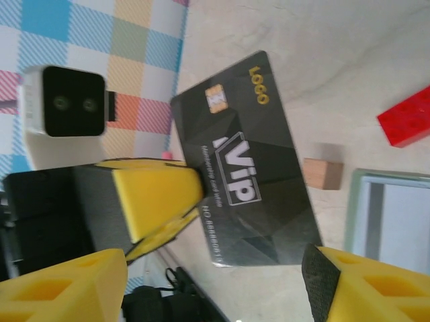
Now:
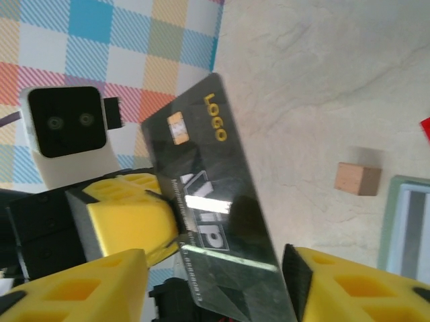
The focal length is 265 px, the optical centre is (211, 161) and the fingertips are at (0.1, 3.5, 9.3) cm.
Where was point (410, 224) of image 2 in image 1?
[371, 215]
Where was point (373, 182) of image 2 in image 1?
[336, 176]
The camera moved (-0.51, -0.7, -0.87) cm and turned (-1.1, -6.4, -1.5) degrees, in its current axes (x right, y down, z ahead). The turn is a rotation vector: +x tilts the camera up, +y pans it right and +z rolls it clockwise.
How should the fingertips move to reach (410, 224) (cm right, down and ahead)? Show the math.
Same point in image 1: (371, 215)
Lens distortion: small
Without the rotation = (371, 215) rotated by (1.1, 6.4, 1.5) degrees = (412, 219)
Parallax in y = 219 − 224 = -5 px, too small to triangulate
Depth by eye ≈ 23.7 cm
Right of the camera ≈ 18.0 cm
Down from the camera ≈ 5.7 cm
Offset = (right, down, depth) − fingertips = (18.0, 5.7, 23.7) − (0.1, 3.5, 9.3) = (17.9, 2.2, 14.4) cm
Between the fingers? no
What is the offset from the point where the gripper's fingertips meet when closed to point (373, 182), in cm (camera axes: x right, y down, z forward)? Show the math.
Same point in image 1: (336, 176)
Lens distortion: small
Without the rotation = (336, 176) rotated by (1.1, 6.4, 1.5) degrees = (374, 176)
Parallax in y = 176 − 182 = -6 px, too small to triangulate
Depth by eye ≈ 26.9 cm
Right of the camera ≈ 16.6 cm
Down from the camera ≈ 2.2 cm
Offset = (right, down, depth) − fingertips = (16.6, 2.2, 26.9) − (0.1, 3.5, 9.3) = (16.5, -1.3, 17.6) cm
Between the fingers? no
